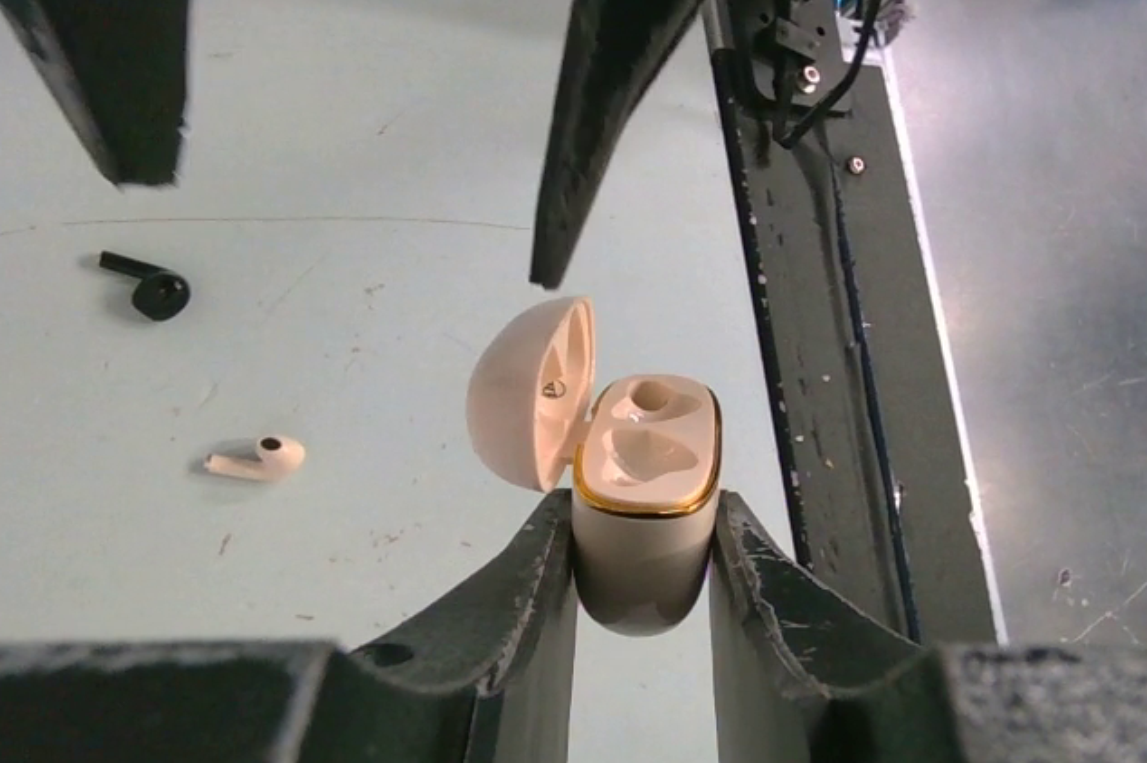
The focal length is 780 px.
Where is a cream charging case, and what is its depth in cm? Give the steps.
Position in the image: (639, 447)
Opposite edges: (519, 317), (703, 579)
Apparent span = sqrt((703 - 519)**2 + (579 - 317)**2) = 320 px
Actual span ~ 5.1 cm
Distance from the camera = focal length * actual span / apparent span = 780 * 5.1 / 320 = 12.4 cm
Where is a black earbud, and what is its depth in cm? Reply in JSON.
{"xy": [160, 295], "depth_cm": 26.8}
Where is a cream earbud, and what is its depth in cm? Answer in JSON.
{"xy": [283, 452], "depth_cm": 27.0}
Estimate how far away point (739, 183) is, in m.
0.410
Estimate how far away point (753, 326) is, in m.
0.395
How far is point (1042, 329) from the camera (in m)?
0.501
